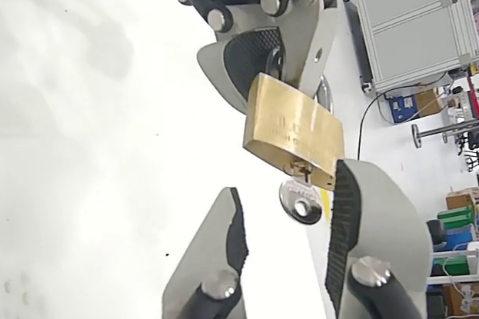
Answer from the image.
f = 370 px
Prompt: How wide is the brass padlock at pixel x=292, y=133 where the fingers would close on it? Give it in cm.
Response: 3.1 cm

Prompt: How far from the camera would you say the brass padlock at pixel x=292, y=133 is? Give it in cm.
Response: 14.0 cm

